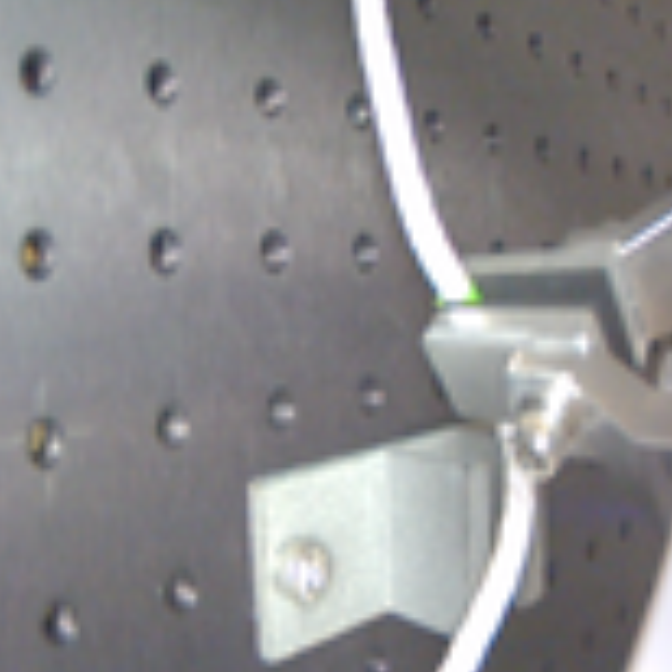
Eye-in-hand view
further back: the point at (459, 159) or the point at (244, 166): the point at (459, 159)
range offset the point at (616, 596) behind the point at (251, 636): 9.7 cm
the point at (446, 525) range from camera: 14.1 cm
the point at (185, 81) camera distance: 12.9 cm
